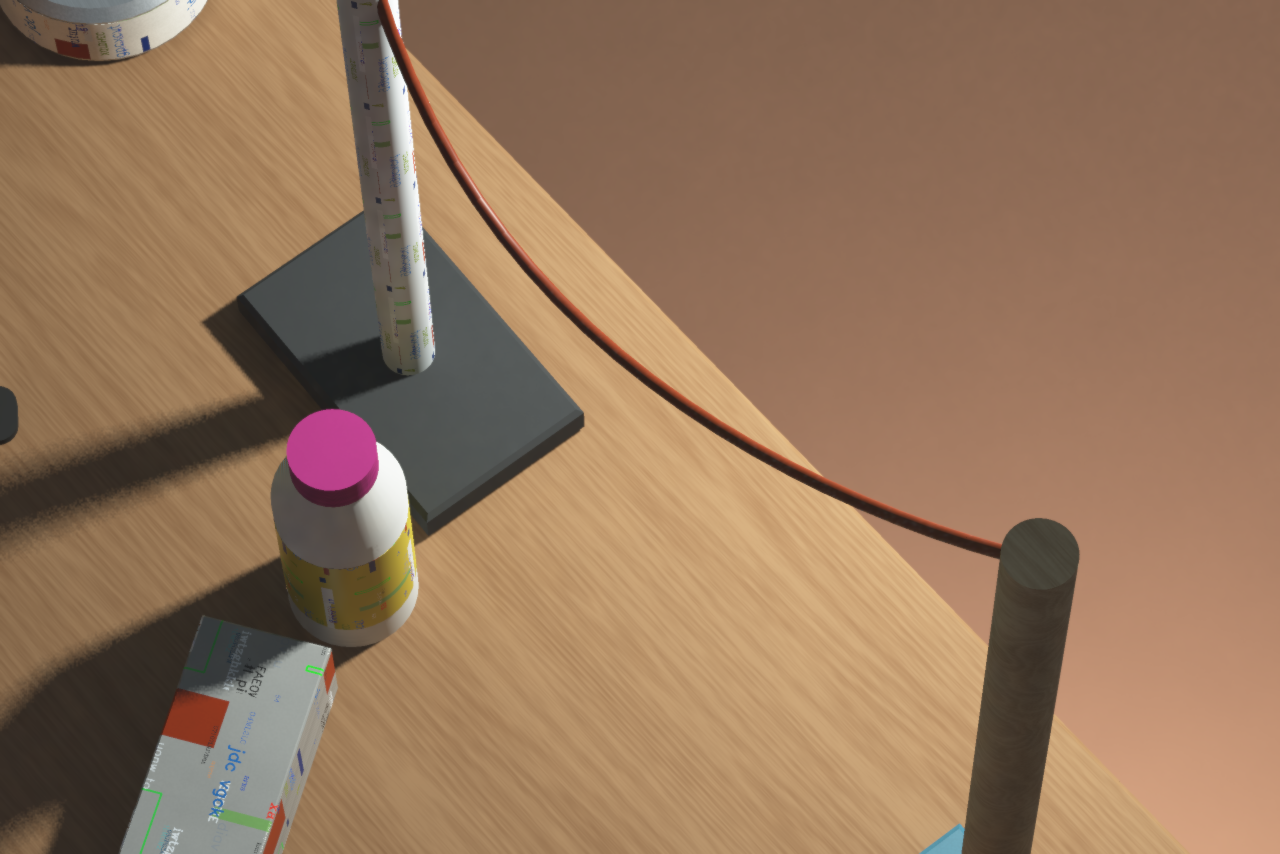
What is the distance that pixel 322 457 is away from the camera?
162.1 centimetres

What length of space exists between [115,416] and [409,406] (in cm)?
10.7

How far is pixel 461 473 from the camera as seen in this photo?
172.4 cm

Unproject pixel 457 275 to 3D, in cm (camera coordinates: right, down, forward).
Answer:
(-6.6, -5.4, 175.9)

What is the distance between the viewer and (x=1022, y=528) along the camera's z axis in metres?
1.309

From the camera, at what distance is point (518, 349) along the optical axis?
5.727 feet

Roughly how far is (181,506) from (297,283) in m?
0.092

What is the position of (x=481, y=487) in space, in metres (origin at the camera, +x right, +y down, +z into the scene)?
(-0.056, 0.021, 1.726)

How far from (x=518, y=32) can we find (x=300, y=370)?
824 millimetres

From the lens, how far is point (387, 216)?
163.6cm

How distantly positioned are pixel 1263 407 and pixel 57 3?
85.3cm

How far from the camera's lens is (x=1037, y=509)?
2.421 m

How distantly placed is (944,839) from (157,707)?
0.277m

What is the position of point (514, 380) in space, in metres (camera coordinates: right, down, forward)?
(-0.045, -0.017, 1.740)

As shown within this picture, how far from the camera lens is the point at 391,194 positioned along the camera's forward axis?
1622mm

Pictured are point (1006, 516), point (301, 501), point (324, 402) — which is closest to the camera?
point (301, 501)

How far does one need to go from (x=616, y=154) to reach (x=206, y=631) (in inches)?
34.39

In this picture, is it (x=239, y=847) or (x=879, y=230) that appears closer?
(x=239, y=847)

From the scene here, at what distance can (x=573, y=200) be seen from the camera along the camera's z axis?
2.501 meters

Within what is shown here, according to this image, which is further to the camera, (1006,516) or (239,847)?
(1006,516)

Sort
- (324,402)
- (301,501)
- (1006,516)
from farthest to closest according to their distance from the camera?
(1006,516) > (324,402) > (301,501)

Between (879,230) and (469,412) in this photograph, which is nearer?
(469,412)

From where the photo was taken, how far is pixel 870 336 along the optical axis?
246.5 cm
